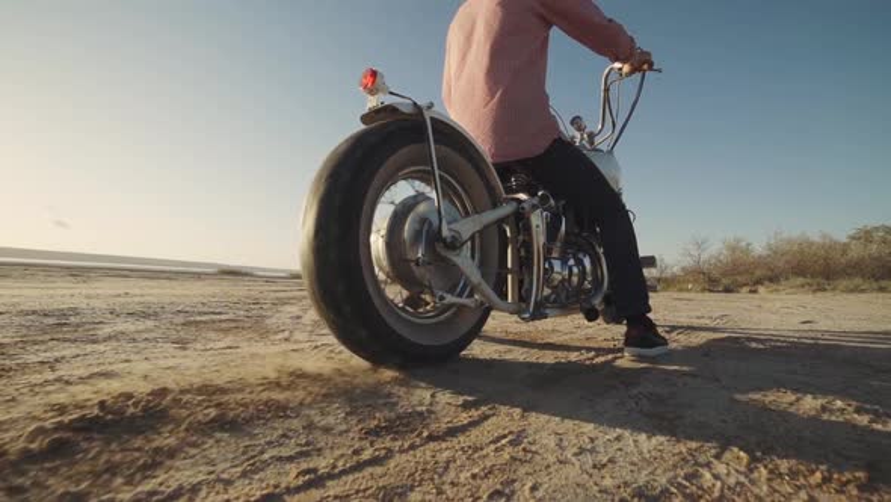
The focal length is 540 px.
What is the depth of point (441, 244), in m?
1.50
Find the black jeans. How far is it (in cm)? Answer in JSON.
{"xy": [603, 213], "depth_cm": 195.4}
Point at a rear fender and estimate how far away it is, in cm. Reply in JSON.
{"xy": [438, 129], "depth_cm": 159.8}
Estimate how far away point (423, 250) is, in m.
1.51
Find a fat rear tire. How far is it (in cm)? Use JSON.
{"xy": [352, 247], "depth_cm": 128.2}
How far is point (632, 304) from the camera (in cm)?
186.0
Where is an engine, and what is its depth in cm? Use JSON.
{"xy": [567, 265], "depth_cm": 205.1}
